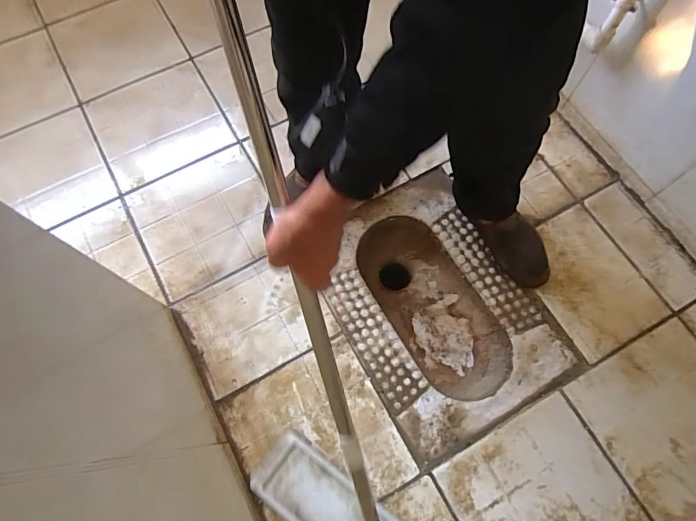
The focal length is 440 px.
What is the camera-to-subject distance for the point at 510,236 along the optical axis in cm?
94.3

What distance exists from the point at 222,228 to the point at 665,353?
991mm

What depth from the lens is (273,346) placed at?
2.980ft

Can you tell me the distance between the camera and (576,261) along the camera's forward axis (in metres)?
0.979

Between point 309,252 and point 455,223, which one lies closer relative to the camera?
point 309,252

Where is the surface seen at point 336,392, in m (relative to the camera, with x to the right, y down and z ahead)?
(-0.016, 0.182, 0.602)

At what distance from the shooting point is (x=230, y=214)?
101.6cm

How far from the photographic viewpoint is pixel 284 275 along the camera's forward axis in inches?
38.15

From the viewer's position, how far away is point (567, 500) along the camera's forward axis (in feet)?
2.629

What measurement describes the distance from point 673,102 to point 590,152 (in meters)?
0.240

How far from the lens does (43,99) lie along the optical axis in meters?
1.117

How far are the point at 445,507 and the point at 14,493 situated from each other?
0.695 m

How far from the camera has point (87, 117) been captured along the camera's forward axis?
1.120m

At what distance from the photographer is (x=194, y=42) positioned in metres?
1.201

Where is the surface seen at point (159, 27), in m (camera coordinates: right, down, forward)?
(-0.535, -0.661, 1.233)

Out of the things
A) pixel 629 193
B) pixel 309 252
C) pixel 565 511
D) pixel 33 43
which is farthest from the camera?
pixel 33 43

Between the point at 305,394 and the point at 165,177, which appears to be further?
the point at 165,177

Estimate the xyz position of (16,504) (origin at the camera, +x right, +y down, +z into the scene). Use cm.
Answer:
(-47.7, 35.1, 62.6)

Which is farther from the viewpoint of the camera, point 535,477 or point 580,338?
point 580,338

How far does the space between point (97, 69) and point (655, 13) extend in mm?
1301

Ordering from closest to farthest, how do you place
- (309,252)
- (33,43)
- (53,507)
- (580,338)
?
(309,252)
(53,507)
(580,338)
(33,43)

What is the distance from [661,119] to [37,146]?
1.389m

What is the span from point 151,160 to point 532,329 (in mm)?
973
